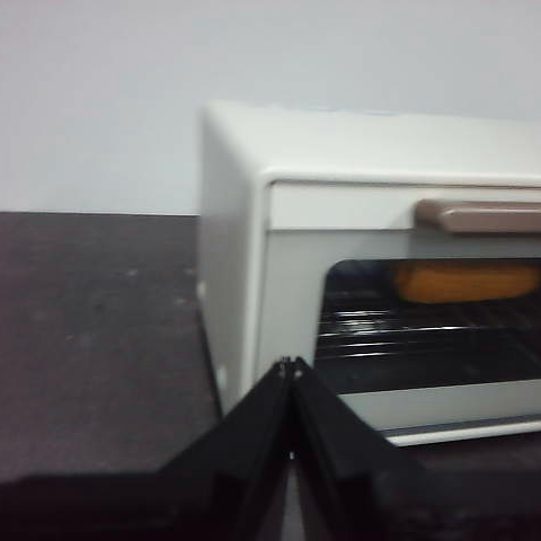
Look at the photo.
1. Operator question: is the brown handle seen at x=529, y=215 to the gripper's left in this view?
No
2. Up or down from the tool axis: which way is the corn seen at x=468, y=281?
Down
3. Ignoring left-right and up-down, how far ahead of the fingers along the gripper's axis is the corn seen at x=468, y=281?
24.3 cm
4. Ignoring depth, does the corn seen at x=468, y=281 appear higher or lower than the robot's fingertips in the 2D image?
Higher
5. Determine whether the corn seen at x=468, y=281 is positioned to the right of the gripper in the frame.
Yes
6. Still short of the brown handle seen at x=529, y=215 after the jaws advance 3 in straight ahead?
Yes
